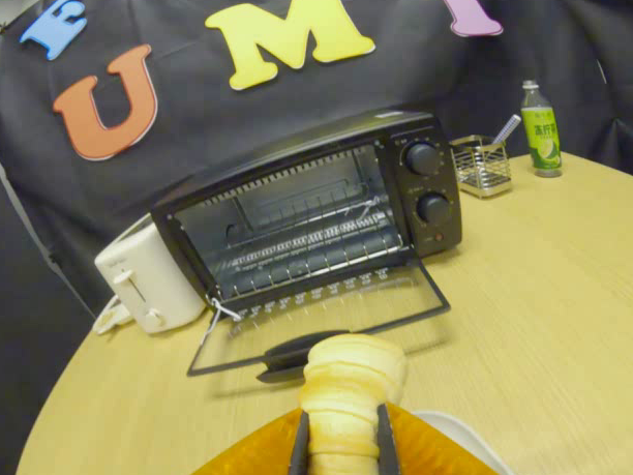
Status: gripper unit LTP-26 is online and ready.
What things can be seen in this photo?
A toaster oven, a white toaster, a wire basket, a green-labelled bottle, part of a white dish, a pale yellow object in a gripper, and colourful letters.
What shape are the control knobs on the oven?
Round
Guess how far the green bottle @ [541, 141] is from the lens. Answer in m. Format: JSON
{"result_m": 0.450}
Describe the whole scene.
A gripper holds a pale yellow object above a light wooden table, with part of a white dish below it. Kitchen appliances, a small metal basket and a bottle stand further back. Colourful cut-out letters decorate the dark backdrop.
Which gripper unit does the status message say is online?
LTP-26
